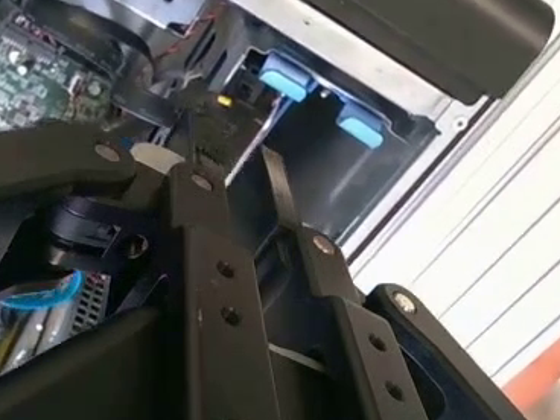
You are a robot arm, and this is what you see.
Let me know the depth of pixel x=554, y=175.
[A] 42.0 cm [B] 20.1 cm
A

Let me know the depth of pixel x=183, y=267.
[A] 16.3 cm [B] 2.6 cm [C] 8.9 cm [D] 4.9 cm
C

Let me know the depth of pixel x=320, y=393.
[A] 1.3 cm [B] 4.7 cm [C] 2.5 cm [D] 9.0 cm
D

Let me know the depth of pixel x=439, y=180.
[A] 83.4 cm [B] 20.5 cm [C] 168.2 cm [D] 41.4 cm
D

